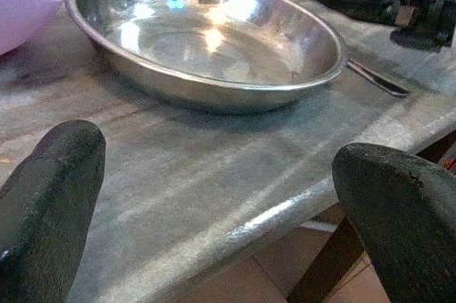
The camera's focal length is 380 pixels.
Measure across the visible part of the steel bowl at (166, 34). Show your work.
True size ≈ 13.8 cm
Edges: (71, 15), (341, 69)
Apparent size = sqrt((341 - 71)^2 + (69 - 15)^2) = 275 px
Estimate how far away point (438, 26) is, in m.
0.225
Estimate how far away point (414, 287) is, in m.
0.072
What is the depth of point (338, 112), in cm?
21.2
